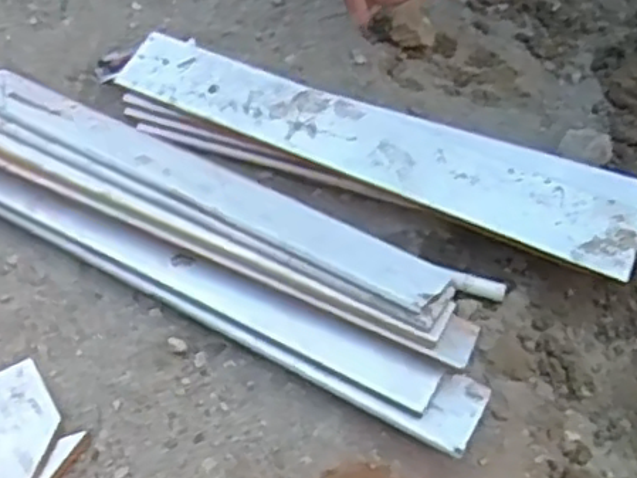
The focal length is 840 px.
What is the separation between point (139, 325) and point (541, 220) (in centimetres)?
35.9

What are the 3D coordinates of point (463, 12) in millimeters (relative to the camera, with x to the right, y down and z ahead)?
(160, -251, 919)

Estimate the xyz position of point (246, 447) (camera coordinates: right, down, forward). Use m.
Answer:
(-0.058, 0.167, 0.680)

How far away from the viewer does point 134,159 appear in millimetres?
753

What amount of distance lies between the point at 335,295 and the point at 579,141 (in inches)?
12.09

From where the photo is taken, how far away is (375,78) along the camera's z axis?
863 millimetres

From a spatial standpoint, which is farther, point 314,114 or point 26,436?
point 314,114

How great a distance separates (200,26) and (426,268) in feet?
1.213

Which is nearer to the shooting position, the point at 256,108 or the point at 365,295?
the point at 365,295

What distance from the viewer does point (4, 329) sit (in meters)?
0.733

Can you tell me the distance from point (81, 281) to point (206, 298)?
12.3 cm

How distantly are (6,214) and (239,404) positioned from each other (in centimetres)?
27.9

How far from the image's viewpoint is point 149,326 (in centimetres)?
72.9

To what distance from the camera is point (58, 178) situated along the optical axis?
2.444ft

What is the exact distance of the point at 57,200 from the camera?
752 millimetres

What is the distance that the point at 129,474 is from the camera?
2.196ft

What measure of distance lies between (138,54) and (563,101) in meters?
0.436

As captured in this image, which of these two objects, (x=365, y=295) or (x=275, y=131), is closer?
(x=365, y=295)

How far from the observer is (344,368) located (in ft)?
2.208

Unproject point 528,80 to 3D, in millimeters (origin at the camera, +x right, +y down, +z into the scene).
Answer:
(224, -169, 885)

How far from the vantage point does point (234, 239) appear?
71.2 centimetres
